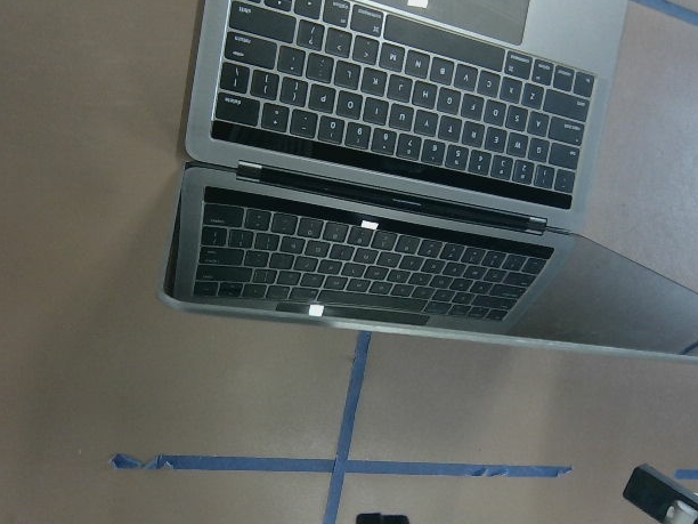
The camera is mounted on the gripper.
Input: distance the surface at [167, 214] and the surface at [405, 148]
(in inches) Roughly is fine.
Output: ~7 inches
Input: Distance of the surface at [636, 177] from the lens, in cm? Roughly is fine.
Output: ~44 centimetres
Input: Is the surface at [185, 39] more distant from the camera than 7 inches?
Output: yes
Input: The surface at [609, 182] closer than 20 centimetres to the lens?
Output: no
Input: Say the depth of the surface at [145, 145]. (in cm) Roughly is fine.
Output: ~33 centimetres
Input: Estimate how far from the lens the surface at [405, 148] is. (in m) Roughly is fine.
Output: ~0.37 metres
